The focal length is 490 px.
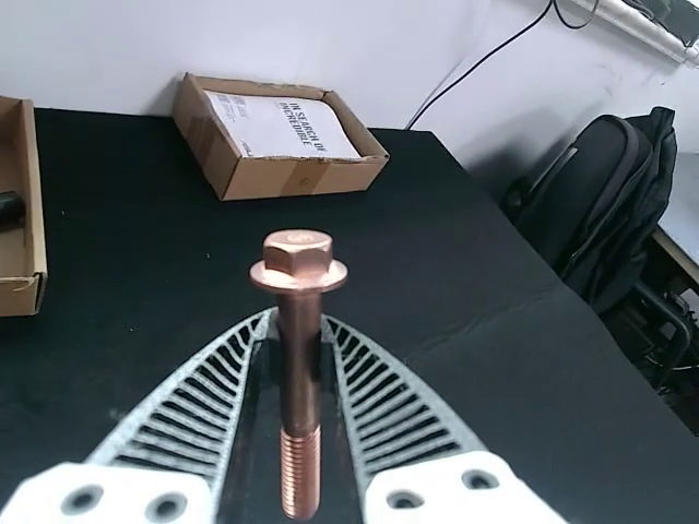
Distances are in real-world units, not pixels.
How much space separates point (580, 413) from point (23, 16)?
71.8cm

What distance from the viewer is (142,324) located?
0.42 m

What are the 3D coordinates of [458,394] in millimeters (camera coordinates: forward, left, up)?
(503, -109, -138)

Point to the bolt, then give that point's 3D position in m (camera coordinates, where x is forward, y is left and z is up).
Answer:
[296,361], at (0.128, 0.014, -0.027)

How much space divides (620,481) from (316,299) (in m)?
0.52

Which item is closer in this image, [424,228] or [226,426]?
[226,426]

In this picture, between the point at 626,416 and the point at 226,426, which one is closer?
the point at 226,426

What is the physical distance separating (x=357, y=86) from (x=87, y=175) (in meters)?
0.43

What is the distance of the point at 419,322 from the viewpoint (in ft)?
1.85

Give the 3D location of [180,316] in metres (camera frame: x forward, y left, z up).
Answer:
(0.438, 0.151, -0.050)

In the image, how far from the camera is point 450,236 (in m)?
0.75

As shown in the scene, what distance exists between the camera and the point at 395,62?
0.79 meters

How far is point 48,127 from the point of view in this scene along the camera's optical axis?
559mm

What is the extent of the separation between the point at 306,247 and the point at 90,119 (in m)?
0.60

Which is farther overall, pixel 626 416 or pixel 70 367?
pixel 626 416

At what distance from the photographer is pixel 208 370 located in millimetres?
106

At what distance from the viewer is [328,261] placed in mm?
124

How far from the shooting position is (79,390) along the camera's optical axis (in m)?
0.35
